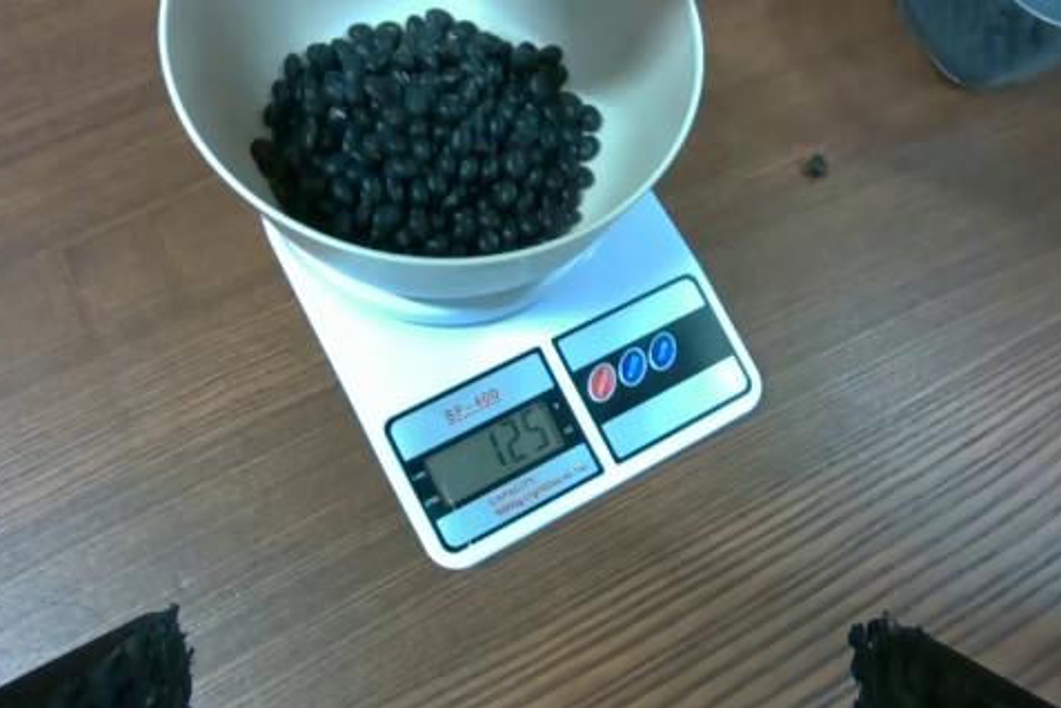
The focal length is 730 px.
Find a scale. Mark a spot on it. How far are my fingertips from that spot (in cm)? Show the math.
Where the fingertips would meet: pixel (534, 658), depth ≈ 9.5 cm
Scale: pixel (530, 392), depth ≈ 28.0 cm
Ahead = object depth − fingertip depth = 28.0 − 9.5 = 18.5 cm
Right of the fingertips ≈ -0.3 cm
Down from the fingertips ≈ -3.7 cm
Distance = √(ahead² + right² + down²) = √(18.5² + (-0.3)² + (-3.7)²) = 18.9 cm
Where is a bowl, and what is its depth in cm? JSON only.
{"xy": [630, 41], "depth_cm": 26.9}
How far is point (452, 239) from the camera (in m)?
0.259
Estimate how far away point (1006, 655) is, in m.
0.296
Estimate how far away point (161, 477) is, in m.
0.276
